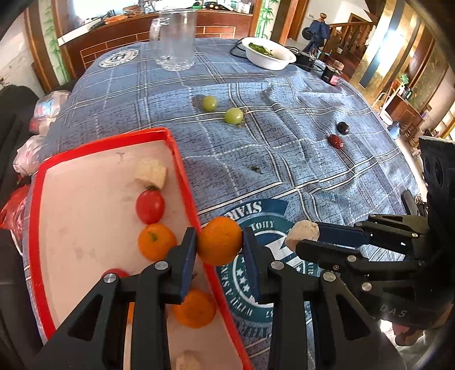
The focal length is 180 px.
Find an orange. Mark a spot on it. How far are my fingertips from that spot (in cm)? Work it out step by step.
Where the fingertips would meet: at (218, 232), depth ≈ 13.1 cm
Orange: at (219, 240), depth ≈ 10.7 cm
Ahead = object depth - fingertip depth = 10.7 - 13.1 = -2.4 cm
Right of the fingertips ≈ 0.1 cm
Down from the fingertips ≈ -0.1 cm
Straight-line distance = √(ahead² + right² + down²) = √((-2.4)² + 0.1² + (-0.1)²) = 2.4 cm
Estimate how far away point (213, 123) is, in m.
0.249
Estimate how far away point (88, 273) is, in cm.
13.1
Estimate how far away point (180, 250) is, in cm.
9.2
